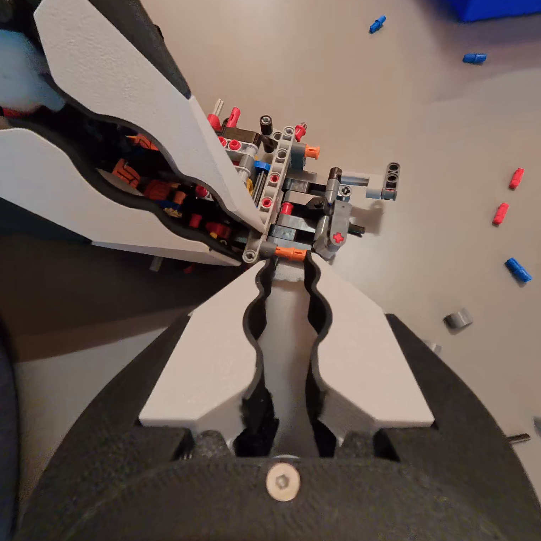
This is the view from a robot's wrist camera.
is the grey table seen at (314, 37) closer than 10 cm to the camera
True or false?
False
how far away is the orange pin seen at (290, 253) from the camera in this shot
Reply in plain English.
That's 14.7 cm.
I'm trying to figure out how much farther back the spot at (15, 295) is than the spot at (251, 443). Any idea? Reply in plain English.
About 3.7 cm further away.
How much further from the lens than the spot at (96, 62) is the spot at (499, 284)? Reply in plain English.
Close to 6.4 cm.
Of the spot at (134, 33) and the spot at (296, 402), is the latter farther from the camera? True or false?
True
Determine the distance from the grey table seen at (314, 37) to the orange pin seen at (290, 253). Reply in plain English.
That's roughly 21.1 cm.
Need depth of the spot at (159, 524) from the camera. Reply in plain English.
That's 4.3 cm.
How far apart, point to point, are the spot at (134, 33) and the spot at (96, 62)? Reply in plain English.
Just about 1.5 cm.
